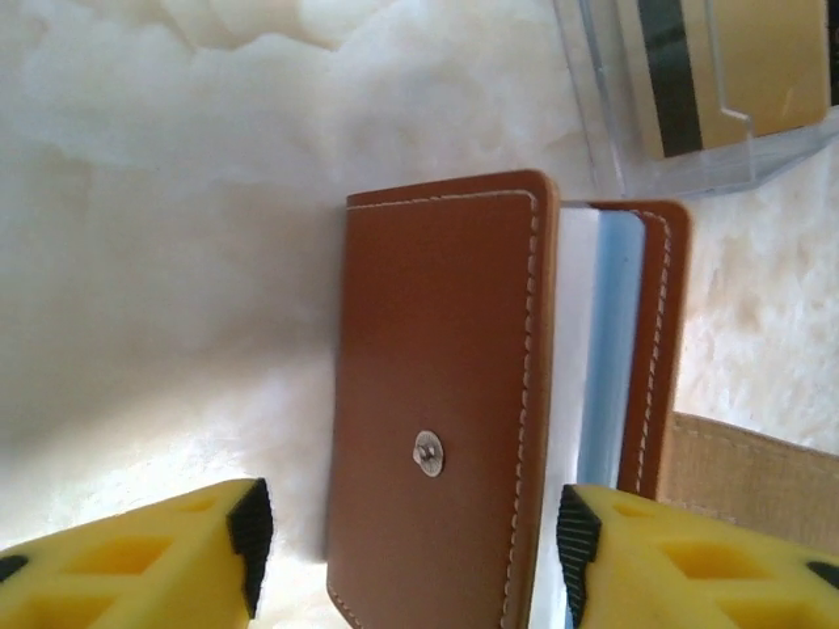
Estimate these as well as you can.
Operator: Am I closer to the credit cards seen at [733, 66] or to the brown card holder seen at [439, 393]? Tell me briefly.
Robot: Should be the brown card holder.
